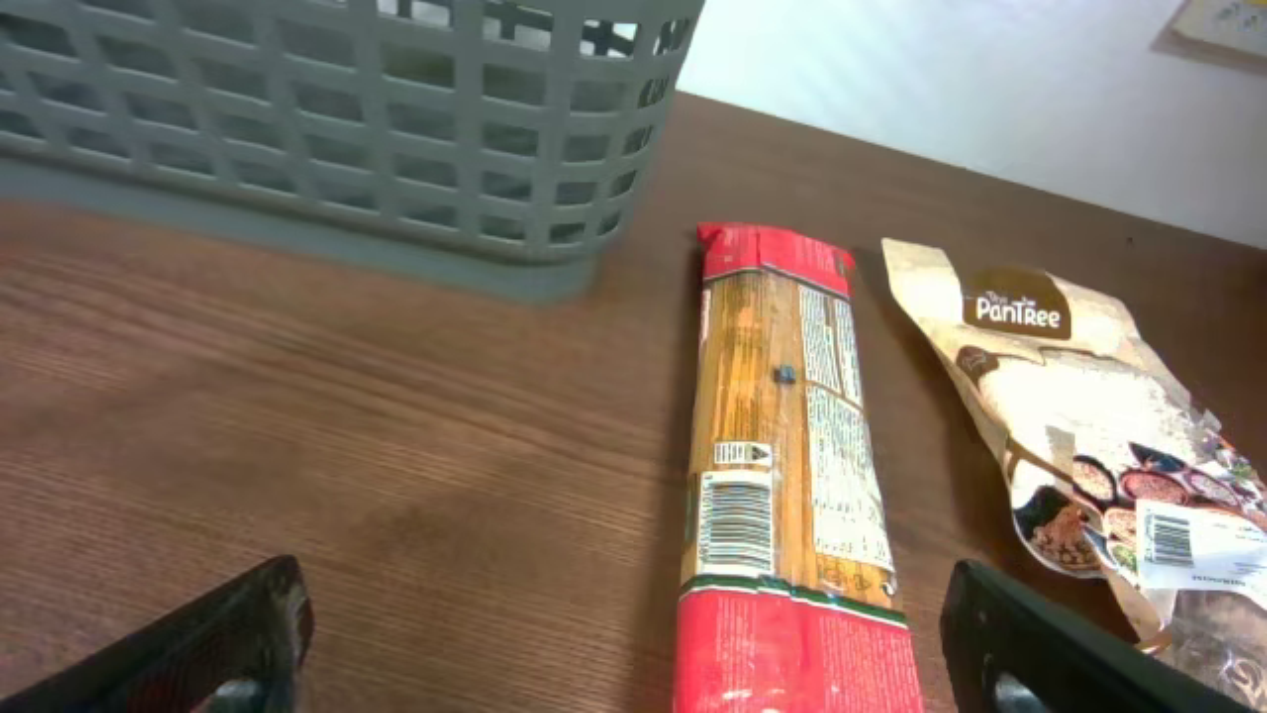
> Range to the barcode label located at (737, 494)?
approx. 0.239 m
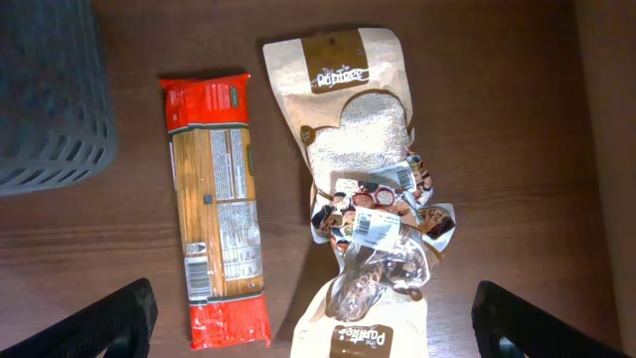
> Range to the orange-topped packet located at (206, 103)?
approx. 0.340 m
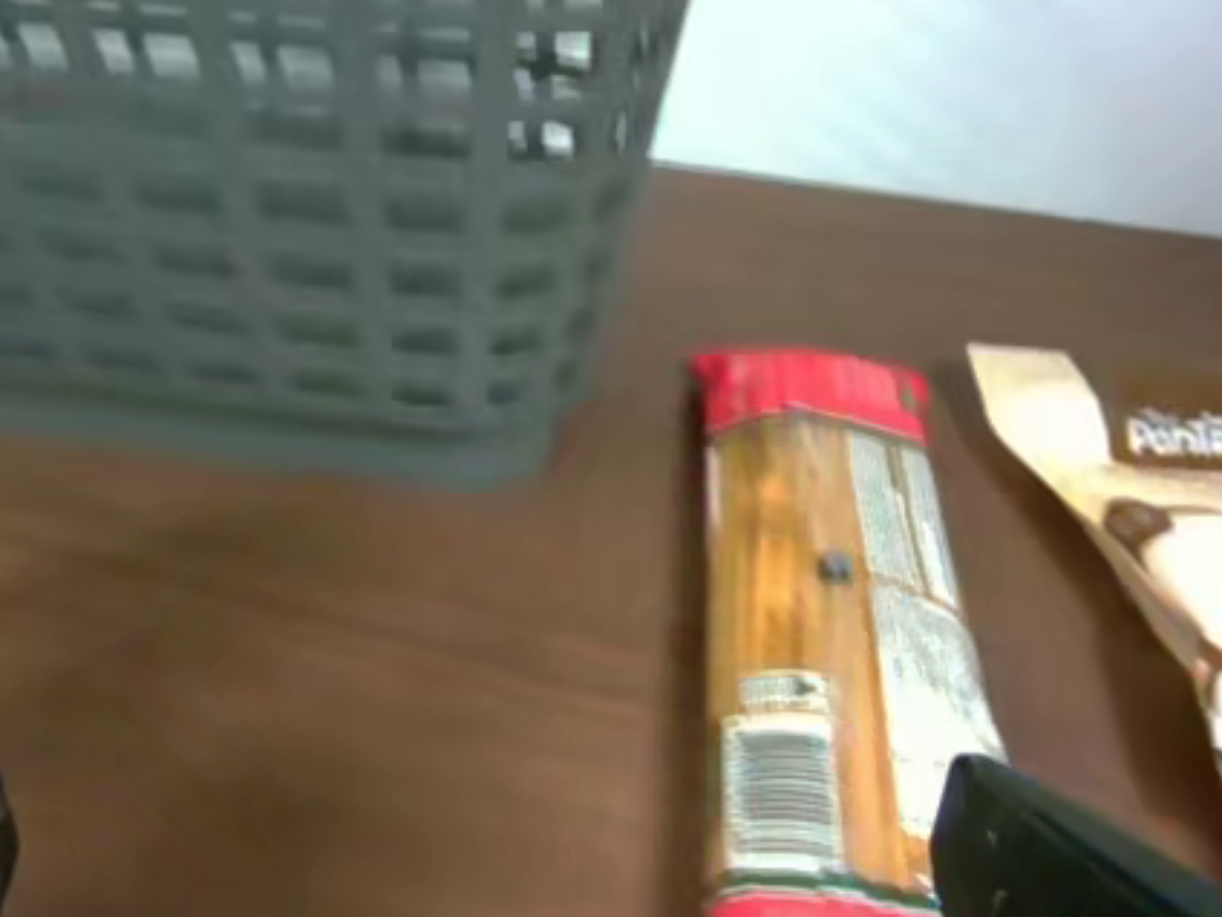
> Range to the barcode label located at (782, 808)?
approx. 0.232 m
